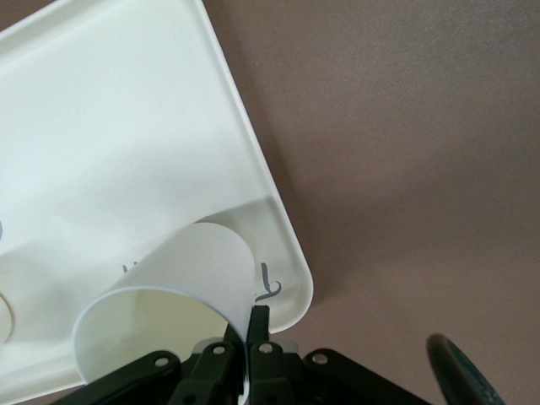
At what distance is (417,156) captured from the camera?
18.7 cm

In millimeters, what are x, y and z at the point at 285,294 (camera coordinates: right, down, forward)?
(9, 59, 213)

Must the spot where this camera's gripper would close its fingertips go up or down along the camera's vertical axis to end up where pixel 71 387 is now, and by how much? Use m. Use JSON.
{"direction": "down", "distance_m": 0.085}

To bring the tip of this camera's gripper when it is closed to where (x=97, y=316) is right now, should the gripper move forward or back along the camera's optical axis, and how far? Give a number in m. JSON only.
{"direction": "back", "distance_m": 0.026}

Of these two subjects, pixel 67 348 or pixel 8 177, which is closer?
pixel 8 177

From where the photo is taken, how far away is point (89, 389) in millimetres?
96

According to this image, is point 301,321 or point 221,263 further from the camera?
point 301,321

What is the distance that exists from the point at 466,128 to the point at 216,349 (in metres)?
0.17

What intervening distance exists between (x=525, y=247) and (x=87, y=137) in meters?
0.27

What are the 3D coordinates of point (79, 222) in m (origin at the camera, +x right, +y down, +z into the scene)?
(-0.128, 0.012, 0.216)

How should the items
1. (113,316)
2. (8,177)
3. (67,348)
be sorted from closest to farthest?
(113,316) → (8,177) → (67,348)

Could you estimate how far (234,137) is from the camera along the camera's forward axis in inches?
7.50

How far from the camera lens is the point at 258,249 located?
0.683 ft

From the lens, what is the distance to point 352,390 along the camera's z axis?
0.09 meters

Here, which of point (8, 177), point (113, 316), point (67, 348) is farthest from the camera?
point (67, 348)

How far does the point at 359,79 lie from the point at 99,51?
5.82 inches

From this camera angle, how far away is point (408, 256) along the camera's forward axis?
20.2 centimetres

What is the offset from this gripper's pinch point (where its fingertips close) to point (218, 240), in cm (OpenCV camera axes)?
(-1.8, -4.0, 1.3)

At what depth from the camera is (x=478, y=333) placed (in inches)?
8.31

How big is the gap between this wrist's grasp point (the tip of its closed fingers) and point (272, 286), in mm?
51

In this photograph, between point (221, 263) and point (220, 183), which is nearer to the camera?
point (221, 263)

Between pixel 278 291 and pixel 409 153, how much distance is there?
0.12m

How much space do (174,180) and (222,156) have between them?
3.5cm

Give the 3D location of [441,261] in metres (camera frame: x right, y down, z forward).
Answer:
(0.105, 0.036, 0.201)

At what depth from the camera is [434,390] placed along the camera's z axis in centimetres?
22.6

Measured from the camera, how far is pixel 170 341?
0.547 feet

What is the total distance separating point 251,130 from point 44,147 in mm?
133
